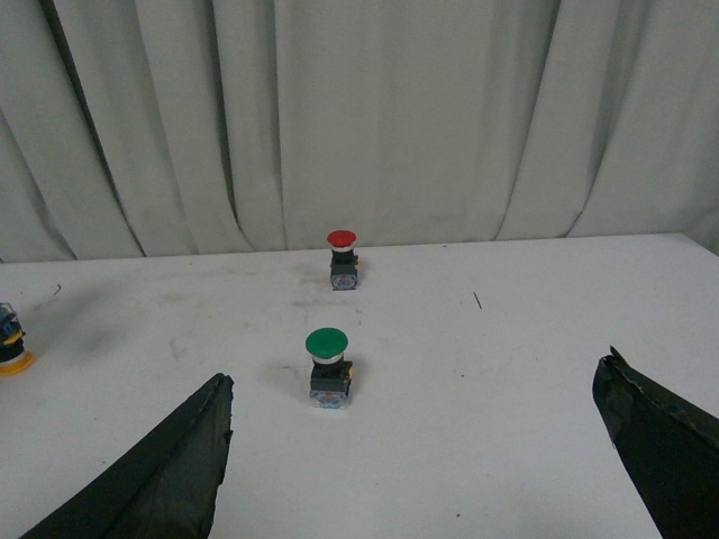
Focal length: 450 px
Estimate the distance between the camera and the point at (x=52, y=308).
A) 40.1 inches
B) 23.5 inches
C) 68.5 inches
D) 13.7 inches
B
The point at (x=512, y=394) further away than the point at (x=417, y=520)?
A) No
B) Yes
B
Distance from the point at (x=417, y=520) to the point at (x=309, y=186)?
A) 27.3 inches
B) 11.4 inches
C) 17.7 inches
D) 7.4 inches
C
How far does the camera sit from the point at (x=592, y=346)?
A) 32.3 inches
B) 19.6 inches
B
